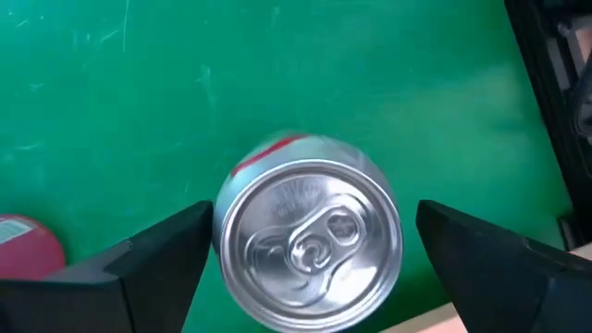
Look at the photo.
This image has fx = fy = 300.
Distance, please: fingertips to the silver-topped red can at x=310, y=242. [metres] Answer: 0.017m
